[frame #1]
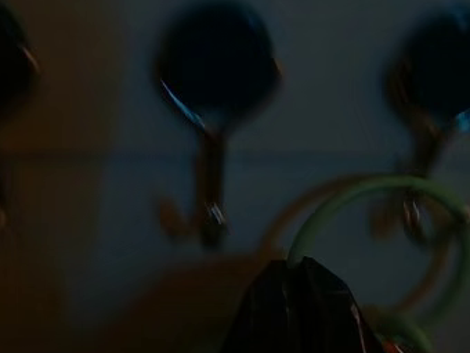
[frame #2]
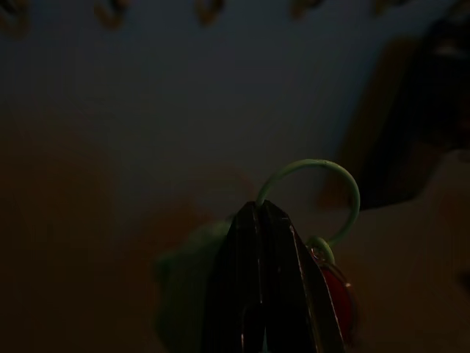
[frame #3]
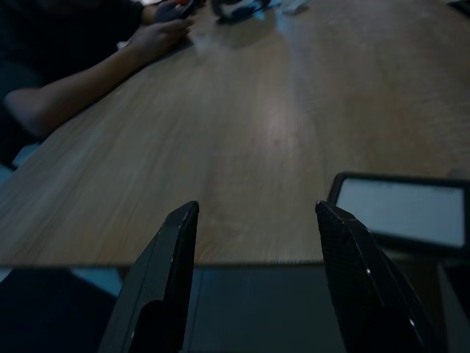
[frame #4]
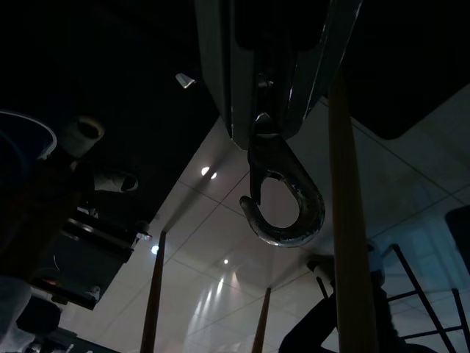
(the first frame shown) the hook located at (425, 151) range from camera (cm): 11.3
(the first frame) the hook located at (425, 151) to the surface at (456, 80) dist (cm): 1.5
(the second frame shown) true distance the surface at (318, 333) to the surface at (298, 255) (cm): 1.9
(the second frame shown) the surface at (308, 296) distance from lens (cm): 6.7
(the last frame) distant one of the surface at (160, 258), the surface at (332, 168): surface at (160, 258)
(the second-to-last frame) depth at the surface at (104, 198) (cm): 32.8
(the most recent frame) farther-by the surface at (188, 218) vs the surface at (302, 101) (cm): 125.4
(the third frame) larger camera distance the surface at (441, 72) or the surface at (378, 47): surface at (378, 47)
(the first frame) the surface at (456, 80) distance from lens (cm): 10.8
